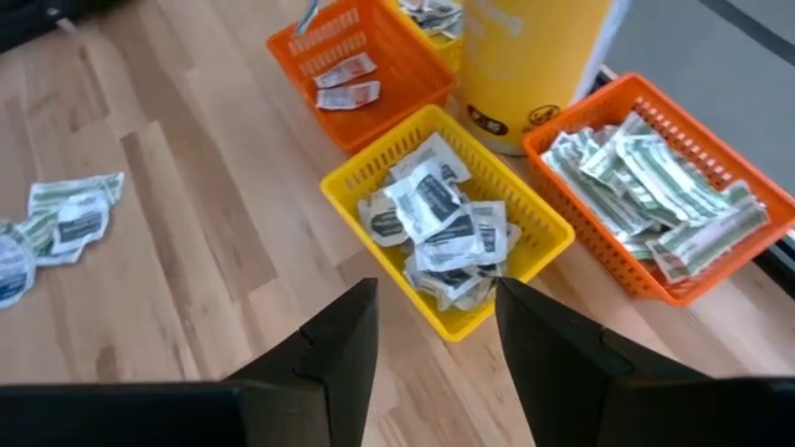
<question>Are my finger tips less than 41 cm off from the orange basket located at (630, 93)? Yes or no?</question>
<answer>Yes.</answer>
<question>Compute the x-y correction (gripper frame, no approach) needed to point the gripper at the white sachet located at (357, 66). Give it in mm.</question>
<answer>The sideways and vertical offset from the gripper's axis to the white sachet located at (357, 66) is 59 mm left and 61 mm up.</answer>
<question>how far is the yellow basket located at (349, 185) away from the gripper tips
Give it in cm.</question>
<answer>Estimated at 22.2 cm.</answer>
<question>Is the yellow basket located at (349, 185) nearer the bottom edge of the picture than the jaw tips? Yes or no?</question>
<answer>No.</answer>
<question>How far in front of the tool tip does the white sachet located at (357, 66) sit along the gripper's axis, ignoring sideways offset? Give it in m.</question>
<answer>The white sachet located at (357, 66): 0.344 m.</answer>
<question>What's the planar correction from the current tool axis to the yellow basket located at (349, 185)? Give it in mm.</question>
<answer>In the end effector's frame, pointing the fingers straight at the yellow basket located at (349, 185) calls for a shift of 54 mm left and 29 mm down.</answer>
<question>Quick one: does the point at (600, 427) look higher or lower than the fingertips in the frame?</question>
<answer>In the frame, the point at (600, 427) appears lower than the fingertips.</answer>
